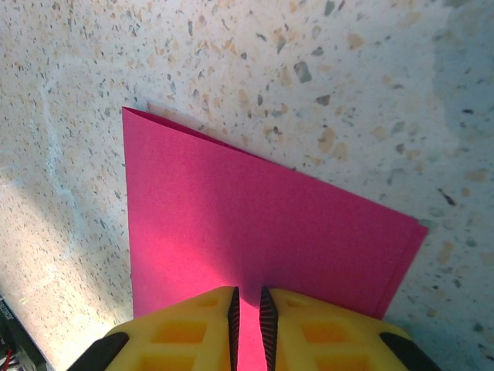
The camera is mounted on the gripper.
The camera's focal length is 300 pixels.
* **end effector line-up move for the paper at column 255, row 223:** 0.1 centimetres to the right / 2.5 centimetres up
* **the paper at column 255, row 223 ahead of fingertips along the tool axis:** 0.5 centimetres
